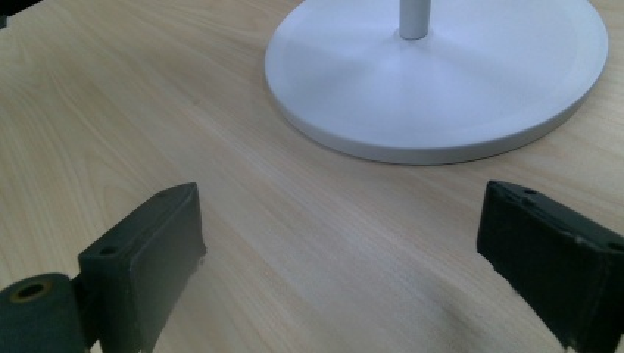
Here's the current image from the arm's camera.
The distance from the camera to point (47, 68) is 31.8cm.
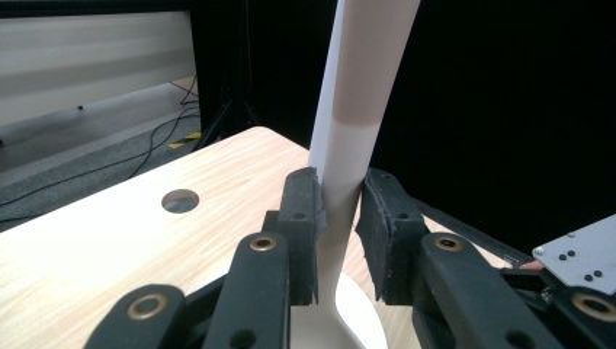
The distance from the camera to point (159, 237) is 38.4cm.
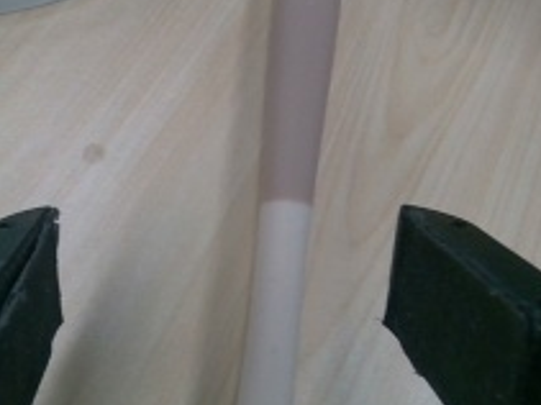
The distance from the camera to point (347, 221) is 18.2cm.
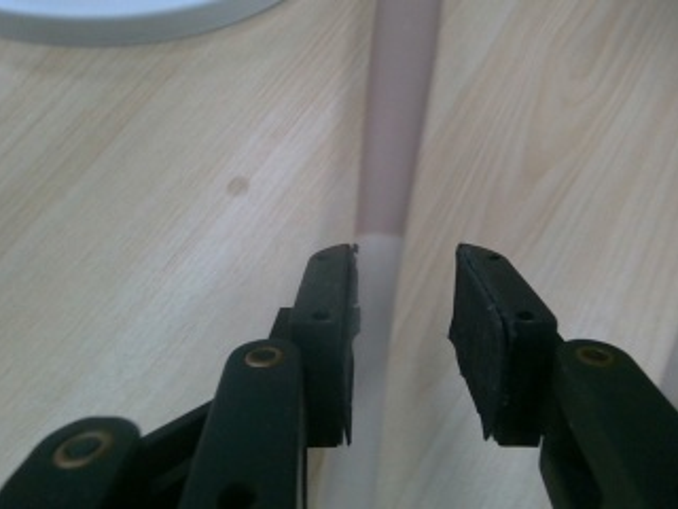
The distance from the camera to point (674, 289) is 16.1cm.
